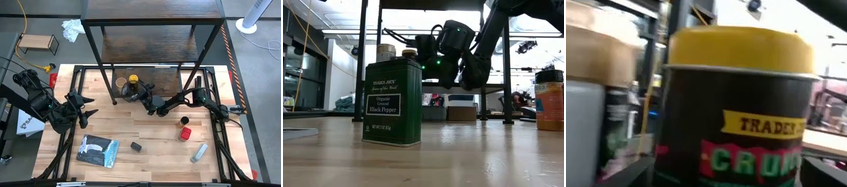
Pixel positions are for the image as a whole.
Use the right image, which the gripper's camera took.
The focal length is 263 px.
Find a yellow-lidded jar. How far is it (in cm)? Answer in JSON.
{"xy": [737, 139], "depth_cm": 7.3}
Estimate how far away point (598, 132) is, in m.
0.09
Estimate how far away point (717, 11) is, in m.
4.59
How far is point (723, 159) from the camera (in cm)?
7.5
